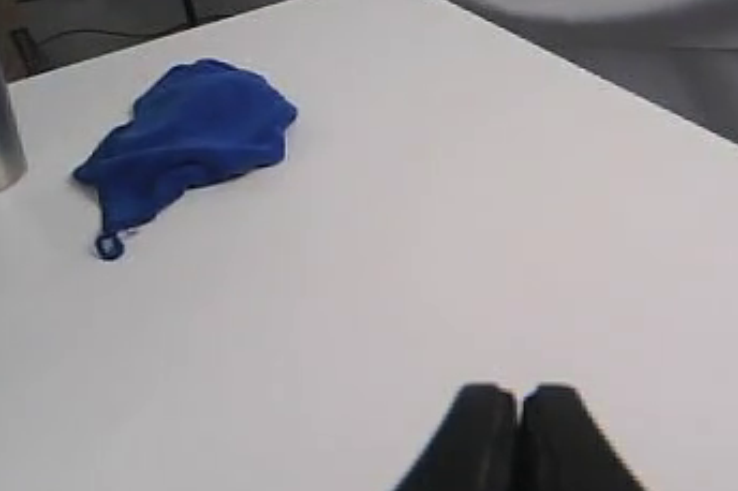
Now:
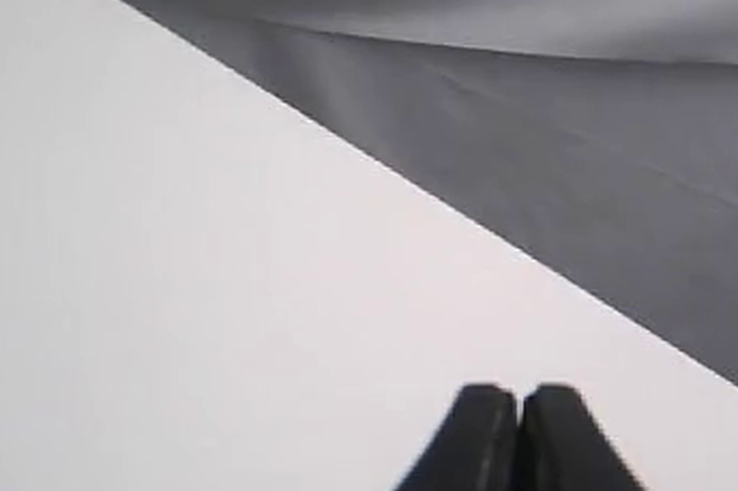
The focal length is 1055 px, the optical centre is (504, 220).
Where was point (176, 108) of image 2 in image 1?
[608, 145]
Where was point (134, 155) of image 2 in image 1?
[573, 193]
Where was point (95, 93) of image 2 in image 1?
[537, 140]
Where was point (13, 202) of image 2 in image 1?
[478, 245]
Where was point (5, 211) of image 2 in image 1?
[471, 253]
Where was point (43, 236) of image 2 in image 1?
[504, 274]
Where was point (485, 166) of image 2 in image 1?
out of view
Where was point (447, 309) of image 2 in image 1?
out of view
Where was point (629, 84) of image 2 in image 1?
out of view
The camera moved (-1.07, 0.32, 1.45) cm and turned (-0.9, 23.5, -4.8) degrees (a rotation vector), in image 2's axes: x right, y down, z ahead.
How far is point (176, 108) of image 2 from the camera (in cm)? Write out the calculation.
Match in image 1: (608, 145)
Lens distortion: small
Without the rotation = (608, 145) rotated by (0.9, -23.5, 4.8) degrees = (171, 115)
Parallax in y = 115 - 108 = 7 px, too small to triangulate
Depth by eye ≈ 78.5 cm
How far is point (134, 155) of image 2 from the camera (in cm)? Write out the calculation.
Match in image 1: (573, 193)
Lens distortion: small
Without the rotation = (573, 193) rotated by (0.9, -23.5, 4.8) degrees = (128, 161)
Parallax in x = 128 - 134 = -6 px, too small to triangulate
Depth by eye ≈ 71.9 cm
